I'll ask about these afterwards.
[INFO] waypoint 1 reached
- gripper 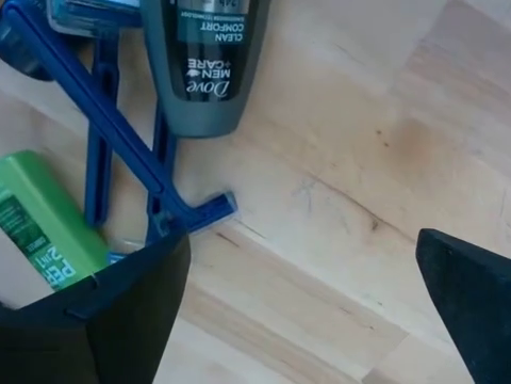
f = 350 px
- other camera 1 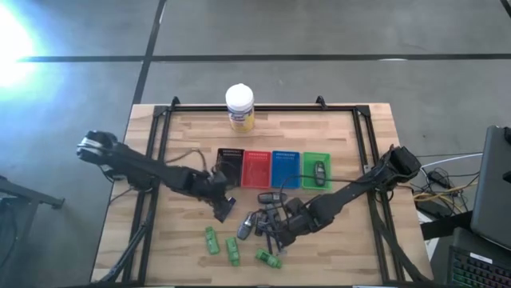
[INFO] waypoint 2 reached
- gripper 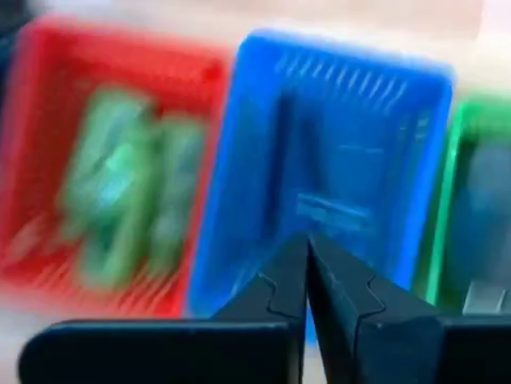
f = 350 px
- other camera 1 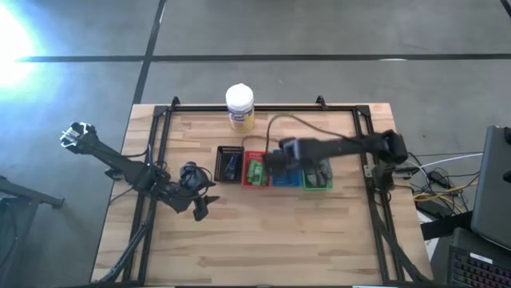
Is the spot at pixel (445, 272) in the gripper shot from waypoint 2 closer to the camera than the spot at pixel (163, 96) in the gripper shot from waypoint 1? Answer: no
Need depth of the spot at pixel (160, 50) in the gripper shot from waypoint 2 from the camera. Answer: approximately 8.7 in
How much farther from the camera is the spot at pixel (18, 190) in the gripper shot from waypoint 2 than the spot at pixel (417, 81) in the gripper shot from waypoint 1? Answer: 2.9 in
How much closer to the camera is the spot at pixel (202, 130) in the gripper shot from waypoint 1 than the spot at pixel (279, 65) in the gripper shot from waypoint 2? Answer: 2.9 in
